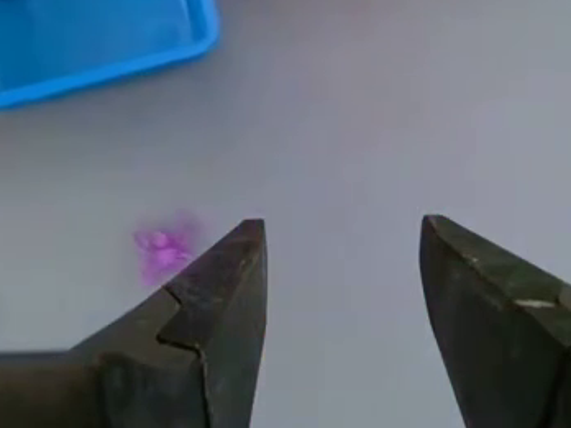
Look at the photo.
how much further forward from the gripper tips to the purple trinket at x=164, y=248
0.097 meters.

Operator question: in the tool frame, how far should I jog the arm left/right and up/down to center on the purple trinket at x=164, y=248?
Left by 0.061 meters / down by 0.055 meters.

